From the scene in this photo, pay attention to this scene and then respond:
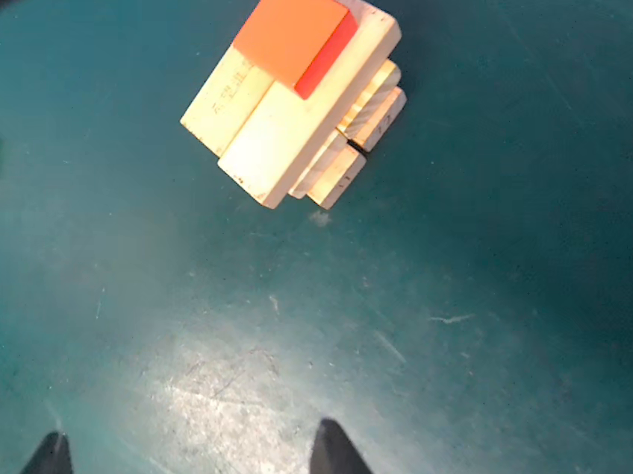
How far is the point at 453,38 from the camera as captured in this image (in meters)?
0.214

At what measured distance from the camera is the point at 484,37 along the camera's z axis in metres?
0.211

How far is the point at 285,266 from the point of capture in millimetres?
226

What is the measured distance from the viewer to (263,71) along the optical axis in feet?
0.573

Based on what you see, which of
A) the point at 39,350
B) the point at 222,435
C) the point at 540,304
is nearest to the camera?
the point at 540,304

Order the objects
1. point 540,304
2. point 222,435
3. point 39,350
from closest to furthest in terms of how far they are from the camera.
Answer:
point 540,304 < point 222,435 < point 39,350

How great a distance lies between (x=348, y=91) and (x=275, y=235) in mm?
72

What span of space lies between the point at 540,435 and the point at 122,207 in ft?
0.627

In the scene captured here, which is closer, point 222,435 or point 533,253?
point 533,253

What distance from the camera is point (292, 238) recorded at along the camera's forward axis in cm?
22.6

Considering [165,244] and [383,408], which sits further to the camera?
[165,244]

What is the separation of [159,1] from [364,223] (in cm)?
15.9

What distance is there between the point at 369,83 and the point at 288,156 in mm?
39

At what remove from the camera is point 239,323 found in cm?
23.0

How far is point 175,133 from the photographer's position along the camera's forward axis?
0.247 m

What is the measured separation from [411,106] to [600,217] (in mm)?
69

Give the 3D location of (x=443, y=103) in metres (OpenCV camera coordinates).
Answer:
(0.047, -0.050, 0.213)

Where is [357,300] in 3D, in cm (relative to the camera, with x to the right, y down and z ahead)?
(1.4, 2.2, 21.7)

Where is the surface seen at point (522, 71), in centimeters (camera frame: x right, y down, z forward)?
(7.2, -5.8, 20.7)

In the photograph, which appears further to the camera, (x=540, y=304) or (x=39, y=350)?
(x=39, y=350)

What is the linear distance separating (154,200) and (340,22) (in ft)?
0.426

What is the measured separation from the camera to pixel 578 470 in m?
0.196

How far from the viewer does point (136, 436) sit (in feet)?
0.790
